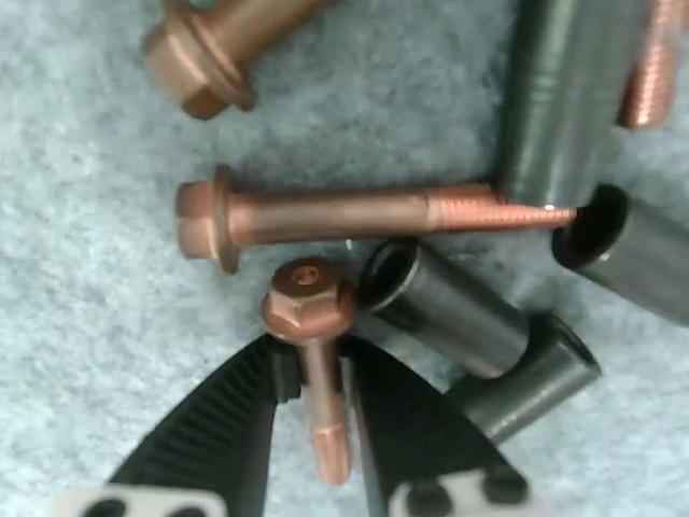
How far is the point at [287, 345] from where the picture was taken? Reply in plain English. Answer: The point at [287, 345] has a depth from the camera of 10.9 cm.
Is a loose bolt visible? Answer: yep
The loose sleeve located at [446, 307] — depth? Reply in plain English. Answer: The estimated depth of the loose sleeve located at [446, 307] from the camera is 9.7 cm.
